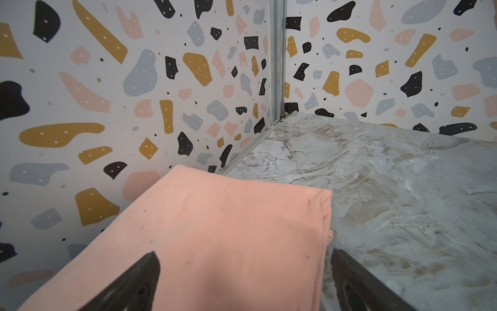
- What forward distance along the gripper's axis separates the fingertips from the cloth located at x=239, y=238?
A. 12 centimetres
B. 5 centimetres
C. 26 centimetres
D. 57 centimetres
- B
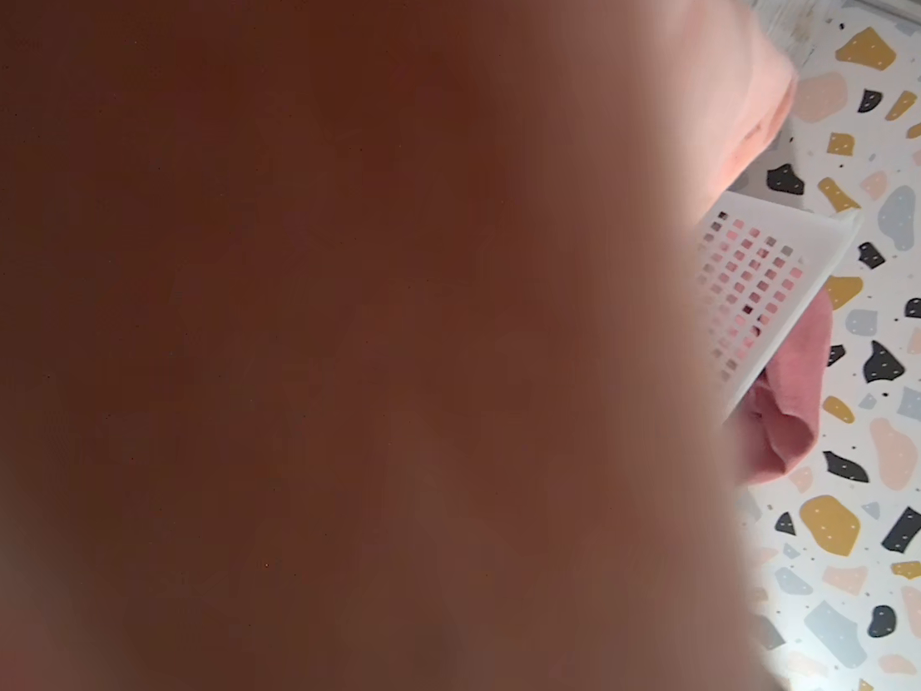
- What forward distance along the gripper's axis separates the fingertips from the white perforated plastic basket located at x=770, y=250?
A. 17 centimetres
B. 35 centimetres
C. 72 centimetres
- B
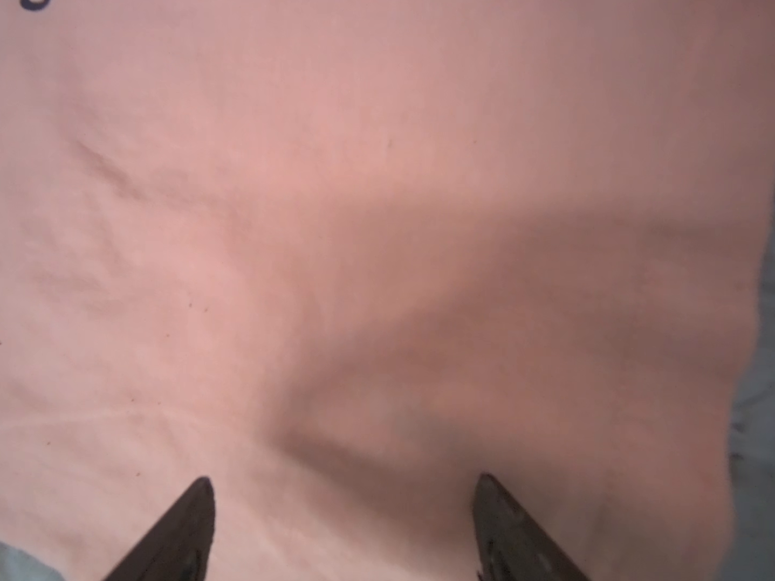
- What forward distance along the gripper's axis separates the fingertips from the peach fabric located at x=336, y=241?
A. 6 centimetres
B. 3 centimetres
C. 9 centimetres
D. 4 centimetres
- D
